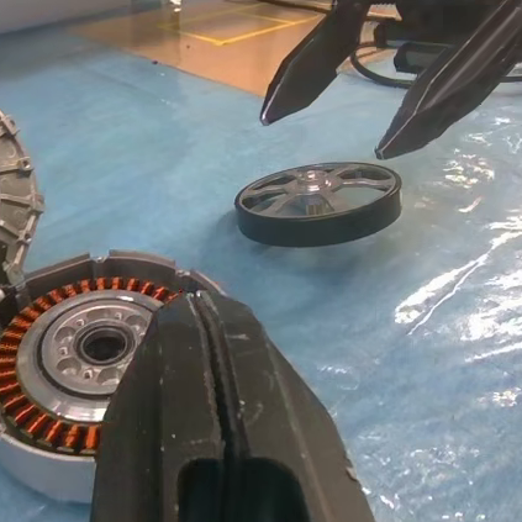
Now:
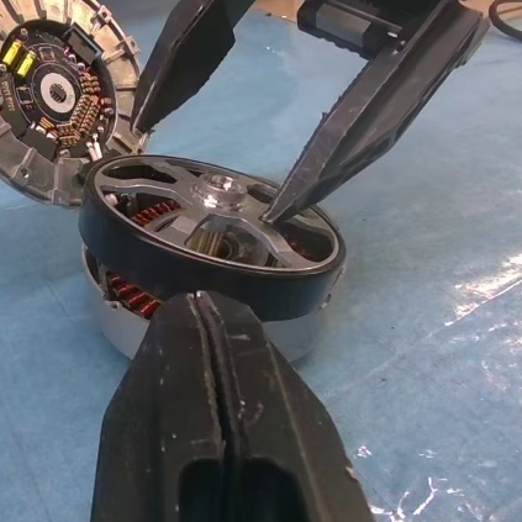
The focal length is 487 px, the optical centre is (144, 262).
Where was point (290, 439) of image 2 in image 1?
on the gripper
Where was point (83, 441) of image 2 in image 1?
out of view
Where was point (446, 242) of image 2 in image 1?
[344, 298]
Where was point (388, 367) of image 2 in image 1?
hidden
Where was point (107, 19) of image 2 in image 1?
out of view
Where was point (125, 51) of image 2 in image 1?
[4, 131]
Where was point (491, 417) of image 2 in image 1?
[410, 493]
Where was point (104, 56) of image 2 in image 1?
out of view
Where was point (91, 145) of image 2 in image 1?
out of view
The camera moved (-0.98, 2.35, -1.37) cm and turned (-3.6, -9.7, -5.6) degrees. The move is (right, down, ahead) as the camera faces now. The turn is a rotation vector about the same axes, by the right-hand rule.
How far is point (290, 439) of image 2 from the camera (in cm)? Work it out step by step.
In image 1: it moves with the camera, so can't triangulate
Depth ≈ 6.0 cm
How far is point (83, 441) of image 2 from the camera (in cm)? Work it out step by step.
In image 1: out of view, so can't triangulate
Depth ≈ 15.7 cm
